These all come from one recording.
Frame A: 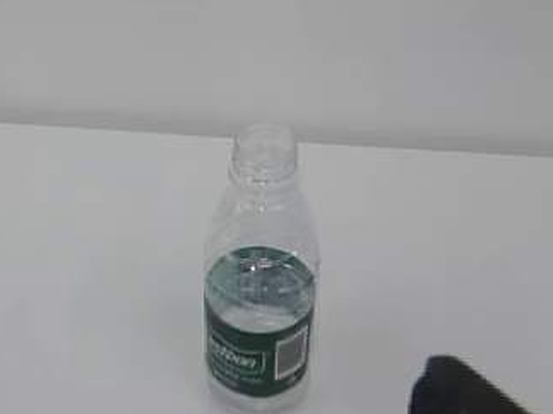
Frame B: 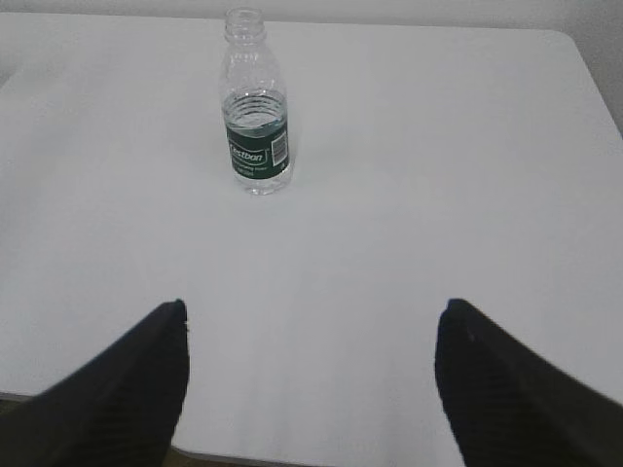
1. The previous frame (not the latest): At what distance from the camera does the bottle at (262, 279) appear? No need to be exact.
~399 mm.
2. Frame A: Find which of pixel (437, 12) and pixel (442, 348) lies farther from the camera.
Pixel (437, 12).
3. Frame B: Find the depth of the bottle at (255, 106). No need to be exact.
~406 mm.
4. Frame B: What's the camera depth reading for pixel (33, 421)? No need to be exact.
~70 mm.
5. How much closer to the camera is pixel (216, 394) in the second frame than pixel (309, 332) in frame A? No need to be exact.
90 mm.
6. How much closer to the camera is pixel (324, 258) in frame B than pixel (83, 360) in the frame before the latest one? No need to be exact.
67 mm.
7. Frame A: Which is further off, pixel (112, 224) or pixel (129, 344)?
Pixel (112, 224).
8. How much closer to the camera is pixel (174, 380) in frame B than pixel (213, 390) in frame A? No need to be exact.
360 mm.
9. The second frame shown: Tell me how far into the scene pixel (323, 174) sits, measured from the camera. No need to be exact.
~497 mm.
